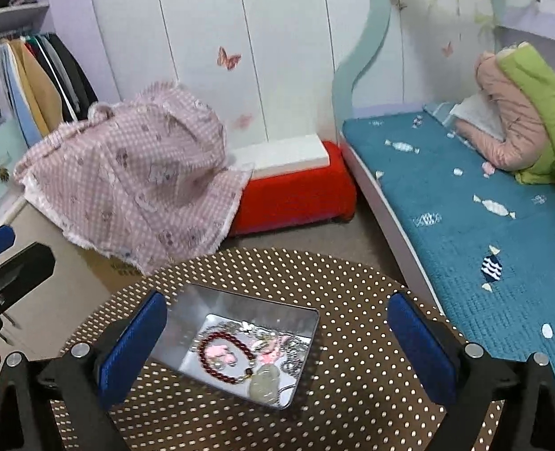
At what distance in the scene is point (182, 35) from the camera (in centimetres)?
104.9

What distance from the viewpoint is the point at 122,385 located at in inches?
2.56

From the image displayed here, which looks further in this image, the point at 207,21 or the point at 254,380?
the point at 207,21

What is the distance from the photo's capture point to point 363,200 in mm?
1472

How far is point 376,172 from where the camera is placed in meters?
1.002

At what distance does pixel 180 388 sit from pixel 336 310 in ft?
0.641

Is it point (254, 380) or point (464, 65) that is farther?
point (464, 65)

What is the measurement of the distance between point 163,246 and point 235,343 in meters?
0.664

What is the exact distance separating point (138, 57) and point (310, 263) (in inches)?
53.97

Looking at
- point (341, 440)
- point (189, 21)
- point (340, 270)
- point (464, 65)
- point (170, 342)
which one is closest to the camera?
point (341, 440)

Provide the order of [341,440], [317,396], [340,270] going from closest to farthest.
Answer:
[341,440], [317,396], [340,270]

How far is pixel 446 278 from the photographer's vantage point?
1.924 ft

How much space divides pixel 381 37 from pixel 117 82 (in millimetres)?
1387

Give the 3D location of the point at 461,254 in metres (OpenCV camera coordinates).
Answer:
(0.499, 0.083, 0.626)

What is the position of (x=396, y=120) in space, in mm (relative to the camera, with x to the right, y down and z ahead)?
(633, -555, 1293)

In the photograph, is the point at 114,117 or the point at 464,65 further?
the point at 464,65

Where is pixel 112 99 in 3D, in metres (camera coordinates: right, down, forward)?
(-0.863, -0.653, 1.142)

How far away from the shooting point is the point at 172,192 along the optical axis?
973mm

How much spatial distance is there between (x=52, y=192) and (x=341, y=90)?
1.374 metres

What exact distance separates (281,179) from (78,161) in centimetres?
83.7

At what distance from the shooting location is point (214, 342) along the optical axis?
28.6 cm

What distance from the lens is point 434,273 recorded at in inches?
24.35

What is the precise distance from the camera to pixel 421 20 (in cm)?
100.8
